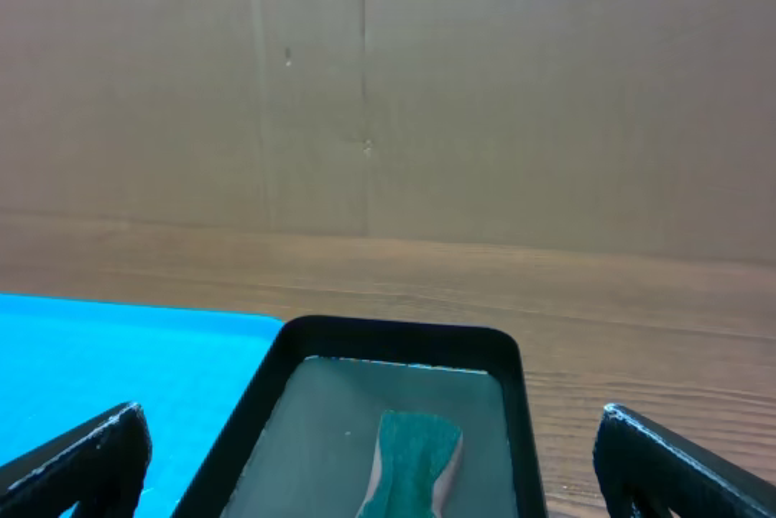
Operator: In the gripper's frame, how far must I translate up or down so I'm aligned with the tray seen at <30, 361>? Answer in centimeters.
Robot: down by 18.5 cm
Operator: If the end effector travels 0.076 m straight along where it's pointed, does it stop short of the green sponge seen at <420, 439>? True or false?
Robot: true
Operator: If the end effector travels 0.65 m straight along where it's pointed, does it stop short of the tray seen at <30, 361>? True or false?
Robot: false
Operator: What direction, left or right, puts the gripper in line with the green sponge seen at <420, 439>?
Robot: right
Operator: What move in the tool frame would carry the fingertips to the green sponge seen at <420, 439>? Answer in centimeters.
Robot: right by 3.1 cm / down by 15.2 cm / forward by 14.5 cm
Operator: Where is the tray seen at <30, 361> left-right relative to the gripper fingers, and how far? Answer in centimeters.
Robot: left by 30.4 cm
